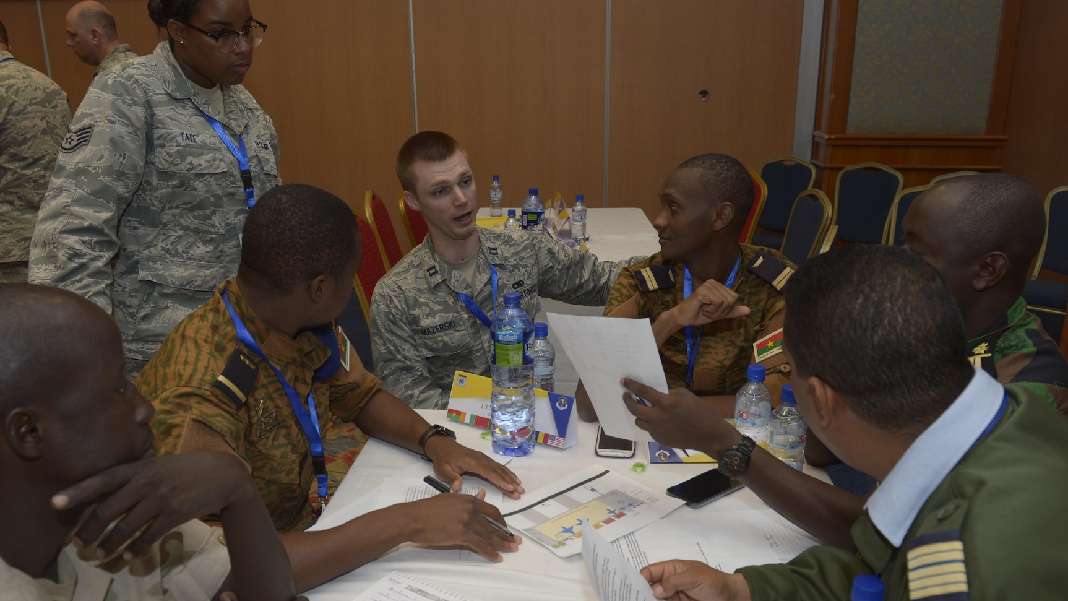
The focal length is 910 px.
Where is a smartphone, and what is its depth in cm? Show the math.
Pixel: (704, 488)
Edges: (667, 494), (741, 482)
Apparent size = sqrt((741 - 667)^2 + (494 - 482)^2) = 75 px
Real size: about 10.5 cm
Distance = focal length * real size / apparent size = 910 * 10.5 / 75 = 127.4 cm
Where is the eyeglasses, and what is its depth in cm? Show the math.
Pixel: (234, 36)
Edges: (180, 21), (262, 35)
Apparent size = sqrt((262 - 180)^2 + (35 - 21)^2) = 83 px
Real size: about 15.9 cm
Distance = focal length * real size / apparent size = 910 * 15.9 / 83 = 174.3 cm
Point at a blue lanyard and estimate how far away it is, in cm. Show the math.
Pixel: (292, 397)
Edges: (225, 290), (324, 498)
Apparent size = sqrt((324 - 225)^2 + (498 - 290)^2) = 230 px
Real size: about 35.1 cm
Distance = focal length * real size / apparent size = 910 * 35.1 / 230 = 138.9 cm
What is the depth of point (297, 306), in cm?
129.7
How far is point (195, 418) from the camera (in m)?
1.168
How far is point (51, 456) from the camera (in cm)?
84.4
